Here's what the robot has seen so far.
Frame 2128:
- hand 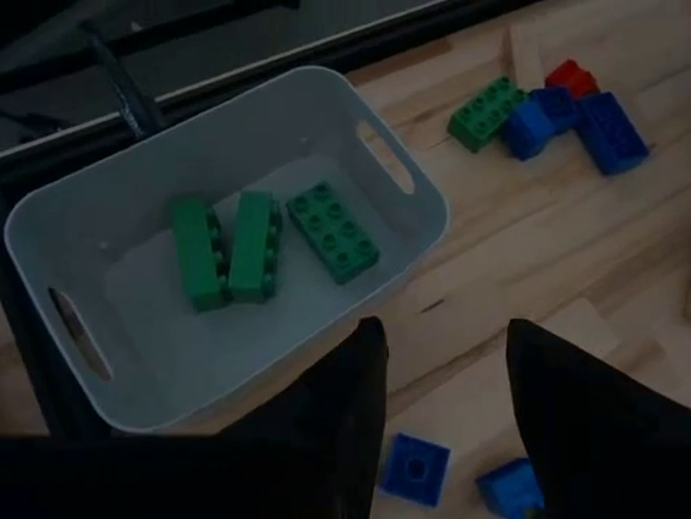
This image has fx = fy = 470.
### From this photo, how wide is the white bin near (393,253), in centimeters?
19.7 cm.

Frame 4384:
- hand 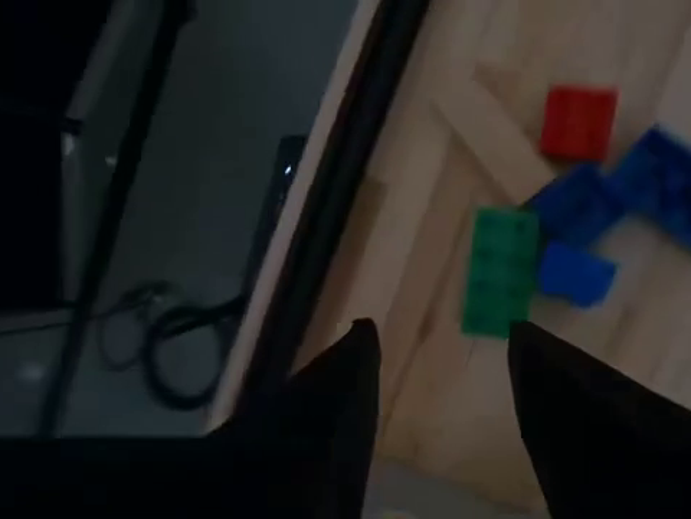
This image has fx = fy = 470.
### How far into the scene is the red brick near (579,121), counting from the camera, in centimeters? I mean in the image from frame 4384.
21.8 cm.

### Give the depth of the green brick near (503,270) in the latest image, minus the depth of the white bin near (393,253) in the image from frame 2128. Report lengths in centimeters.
-10.2 cm.

